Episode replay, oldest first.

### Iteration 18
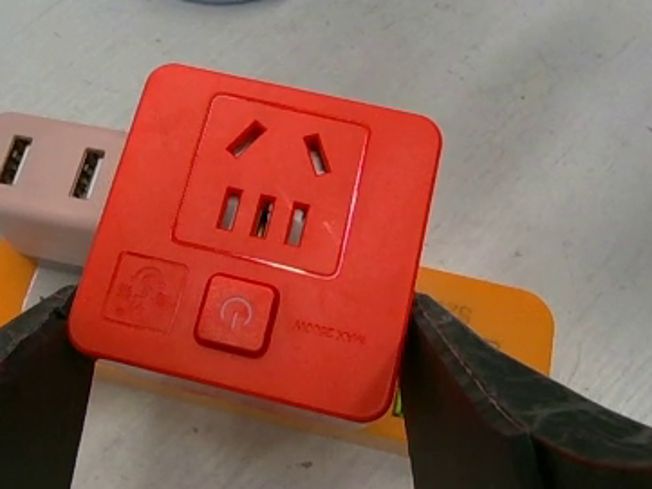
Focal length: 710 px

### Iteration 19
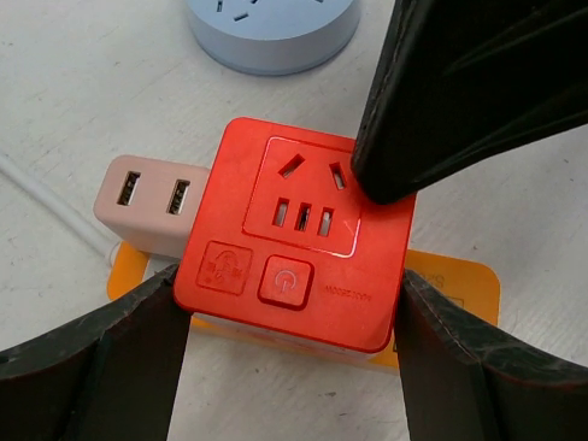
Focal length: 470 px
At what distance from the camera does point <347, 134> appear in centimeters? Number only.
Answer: 25.0
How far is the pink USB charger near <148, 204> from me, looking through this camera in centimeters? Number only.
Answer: 15.8
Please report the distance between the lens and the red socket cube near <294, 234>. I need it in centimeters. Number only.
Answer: 12.8
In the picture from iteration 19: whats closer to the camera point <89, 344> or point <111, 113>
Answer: point <89, 344>
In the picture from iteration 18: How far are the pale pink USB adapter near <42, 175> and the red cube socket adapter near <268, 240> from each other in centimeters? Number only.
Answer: 6.3
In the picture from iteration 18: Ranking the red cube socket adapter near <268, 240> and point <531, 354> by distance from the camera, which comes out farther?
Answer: point <531, 354>
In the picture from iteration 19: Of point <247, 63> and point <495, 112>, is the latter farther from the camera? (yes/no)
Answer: No.
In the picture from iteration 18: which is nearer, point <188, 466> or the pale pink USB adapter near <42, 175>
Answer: pale pink USB adapter near <42, 175>
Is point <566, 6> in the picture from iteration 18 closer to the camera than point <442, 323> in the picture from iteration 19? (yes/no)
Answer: No.
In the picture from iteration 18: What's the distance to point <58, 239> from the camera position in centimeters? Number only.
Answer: 16.2
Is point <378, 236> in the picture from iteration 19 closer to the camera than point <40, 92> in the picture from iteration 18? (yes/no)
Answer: Yes.
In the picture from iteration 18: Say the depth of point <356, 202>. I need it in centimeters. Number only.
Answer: 13.1
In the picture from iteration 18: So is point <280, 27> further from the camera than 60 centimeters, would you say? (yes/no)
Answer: No.
